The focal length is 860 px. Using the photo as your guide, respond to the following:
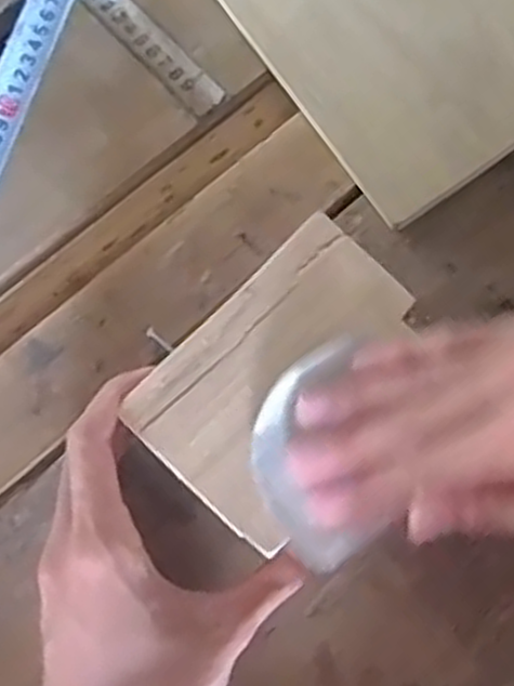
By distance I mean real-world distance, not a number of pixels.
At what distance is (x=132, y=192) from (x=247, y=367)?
152mm

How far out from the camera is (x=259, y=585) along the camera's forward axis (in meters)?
0.361

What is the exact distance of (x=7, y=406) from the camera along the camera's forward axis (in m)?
0.431

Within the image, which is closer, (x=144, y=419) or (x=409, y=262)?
(x=144, y=419)

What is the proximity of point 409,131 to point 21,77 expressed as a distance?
0.207 metres

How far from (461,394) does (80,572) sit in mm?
161

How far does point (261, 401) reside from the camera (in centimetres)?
36.4

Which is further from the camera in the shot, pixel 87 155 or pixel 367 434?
pixel 87 155

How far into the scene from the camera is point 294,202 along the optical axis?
0.448 meters

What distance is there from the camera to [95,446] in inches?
14.05

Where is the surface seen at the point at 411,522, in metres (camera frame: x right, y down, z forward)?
(0.059, 0.067, 0.325)

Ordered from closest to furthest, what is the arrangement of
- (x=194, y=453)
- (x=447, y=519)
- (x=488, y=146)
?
(x=447, y=519) < (x=194, y=453) < (x=488, y=146)

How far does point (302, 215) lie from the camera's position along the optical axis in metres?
0.446

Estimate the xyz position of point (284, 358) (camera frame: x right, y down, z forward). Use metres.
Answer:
(0.012, 0.006, 0.367)

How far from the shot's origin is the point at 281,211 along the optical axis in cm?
44.8

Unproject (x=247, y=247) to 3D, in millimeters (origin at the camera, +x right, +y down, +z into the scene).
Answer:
(-5, -50, 443)

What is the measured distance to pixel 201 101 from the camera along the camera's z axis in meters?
0.470

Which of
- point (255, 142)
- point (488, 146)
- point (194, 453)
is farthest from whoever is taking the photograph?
point (255, 142)

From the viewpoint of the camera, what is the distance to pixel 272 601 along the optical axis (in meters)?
0.360

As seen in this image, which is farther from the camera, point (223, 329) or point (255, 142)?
point (255, 142)

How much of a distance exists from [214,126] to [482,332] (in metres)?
0.204

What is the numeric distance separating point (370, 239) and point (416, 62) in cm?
9.7

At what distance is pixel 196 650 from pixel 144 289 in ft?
0.581
